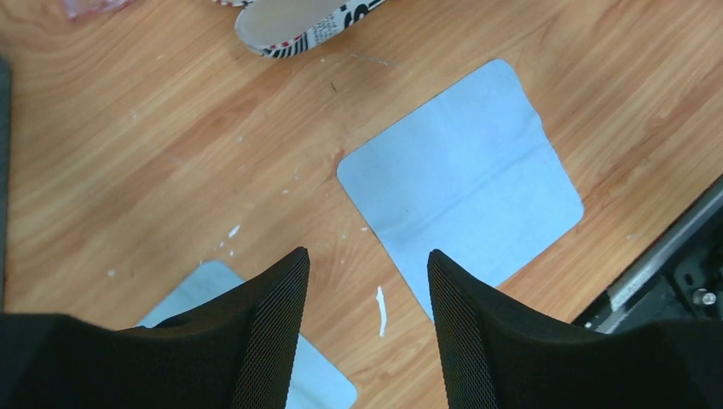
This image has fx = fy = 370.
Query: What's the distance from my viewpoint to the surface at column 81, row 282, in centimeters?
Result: 20.3 cm from the camera.
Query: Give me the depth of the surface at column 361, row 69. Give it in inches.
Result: Roughly 9.0 in.
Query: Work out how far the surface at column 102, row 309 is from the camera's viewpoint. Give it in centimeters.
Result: Its depth is about 20.7 cm.
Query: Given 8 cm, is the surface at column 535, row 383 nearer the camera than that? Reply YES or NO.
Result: YES
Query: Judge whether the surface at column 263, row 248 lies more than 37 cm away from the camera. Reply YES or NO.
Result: NO
